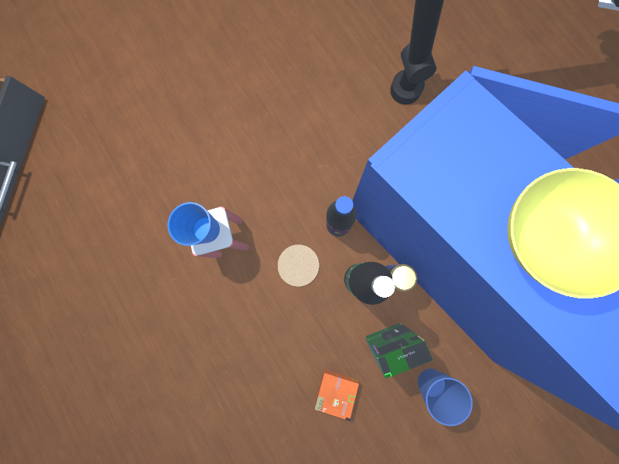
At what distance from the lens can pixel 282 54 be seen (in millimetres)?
810

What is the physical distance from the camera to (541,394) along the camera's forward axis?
0.676 meters

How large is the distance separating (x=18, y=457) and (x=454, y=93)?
118.1 centimetres

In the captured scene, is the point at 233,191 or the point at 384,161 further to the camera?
the point at 233,191

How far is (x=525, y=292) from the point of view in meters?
0.376

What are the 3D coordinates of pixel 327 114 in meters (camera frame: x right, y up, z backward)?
(0.047, 0.302, -0.782)

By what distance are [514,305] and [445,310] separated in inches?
13.29

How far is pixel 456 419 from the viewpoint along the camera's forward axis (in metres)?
0.597

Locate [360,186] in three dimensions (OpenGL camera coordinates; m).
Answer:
(0.089, 0.078, -0.525)

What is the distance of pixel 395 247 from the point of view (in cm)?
63.3

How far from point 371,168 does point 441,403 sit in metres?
0.556

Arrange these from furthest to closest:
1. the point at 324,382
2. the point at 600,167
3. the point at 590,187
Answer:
1. the point at 600,167
2. the point at 324,382
3. the point at 590,187

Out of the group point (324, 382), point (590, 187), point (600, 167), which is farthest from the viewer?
point (600, 167)

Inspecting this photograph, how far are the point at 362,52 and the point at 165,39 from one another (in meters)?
0.539

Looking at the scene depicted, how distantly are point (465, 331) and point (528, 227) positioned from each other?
39.1 centimetres

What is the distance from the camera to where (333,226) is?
0.604m

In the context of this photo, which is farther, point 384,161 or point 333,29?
point 333,29

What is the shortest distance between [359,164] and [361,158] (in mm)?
17

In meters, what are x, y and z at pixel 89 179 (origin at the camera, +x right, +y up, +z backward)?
(-0.576, 0.139, -0.795)

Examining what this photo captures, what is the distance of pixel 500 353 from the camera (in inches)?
22.94

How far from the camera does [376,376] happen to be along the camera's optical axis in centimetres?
69.9

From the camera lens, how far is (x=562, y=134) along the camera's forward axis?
47.1 centimetres
